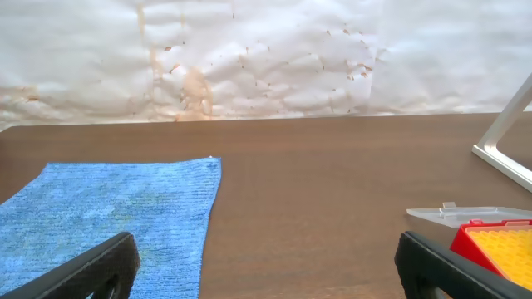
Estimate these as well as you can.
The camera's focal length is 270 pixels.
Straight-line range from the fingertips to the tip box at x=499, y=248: 277 millimetres.
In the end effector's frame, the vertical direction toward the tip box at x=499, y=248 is down.
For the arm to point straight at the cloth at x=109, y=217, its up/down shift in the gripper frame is 158 millimetres down.
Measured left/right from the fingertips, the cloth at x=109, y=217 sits 208 millimetres to the left.
